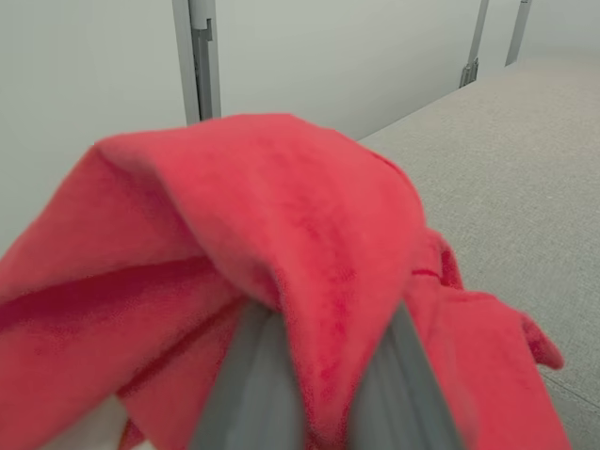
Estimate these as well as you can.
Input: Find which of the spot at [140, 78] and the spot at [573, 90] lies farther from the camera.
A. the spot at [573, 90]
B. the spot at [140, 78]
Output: A
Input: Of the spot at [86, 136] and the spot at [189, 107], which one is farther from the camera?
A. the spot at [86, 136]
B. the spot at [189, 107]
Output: B
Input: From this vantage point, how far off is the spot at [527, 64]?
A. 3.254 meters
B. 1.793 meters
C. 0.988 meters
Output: C
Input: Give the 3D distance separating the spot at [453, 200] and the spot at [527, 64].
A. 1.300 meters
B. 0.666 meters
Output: B
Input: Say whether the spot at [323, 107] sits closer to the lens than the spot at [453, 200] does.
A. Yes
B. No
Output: B
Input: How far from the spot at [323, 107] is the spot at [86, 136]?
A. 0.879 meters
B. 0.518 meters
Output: B
